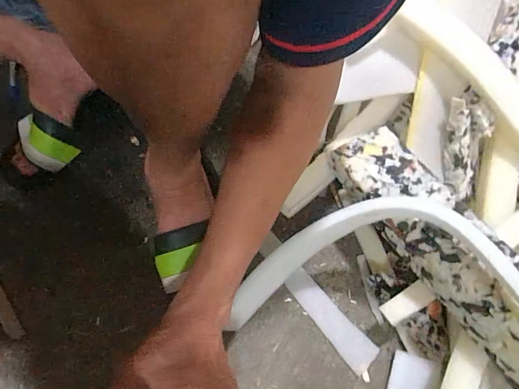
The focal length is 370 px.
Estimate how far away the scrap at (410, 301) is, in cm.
38.5
